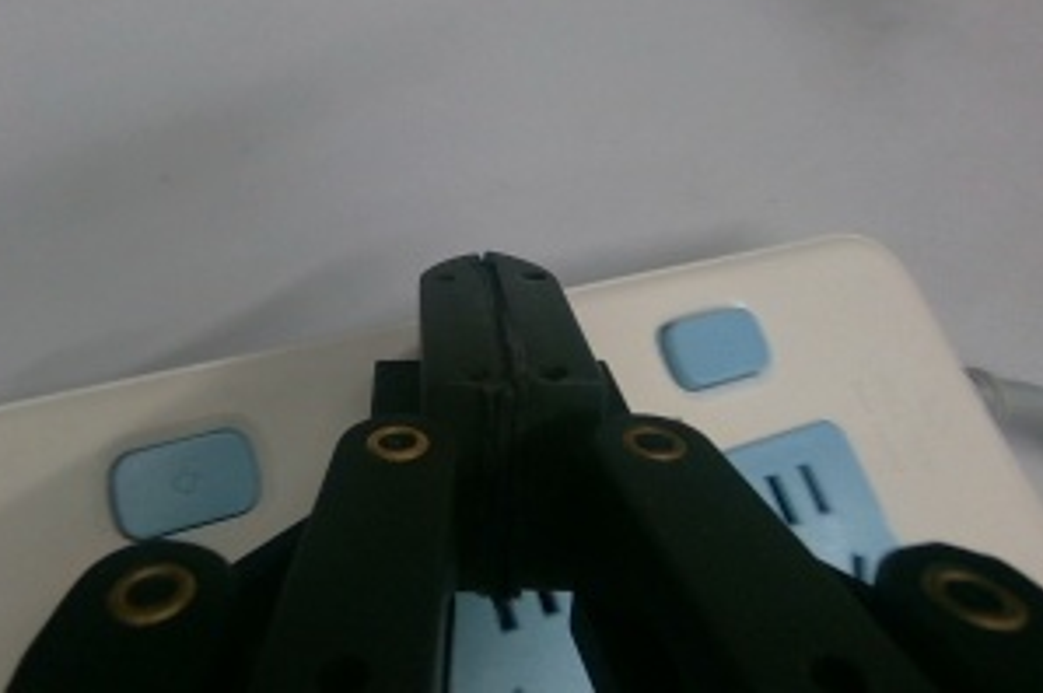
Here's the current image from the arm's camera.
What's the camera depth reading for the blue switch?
About 9.7 centimeters
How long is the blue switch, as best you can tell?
About 1.9 centimeters
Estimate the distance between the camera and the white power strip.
About 13.5 centimeters
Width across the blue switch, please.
About 1.1 centimeters
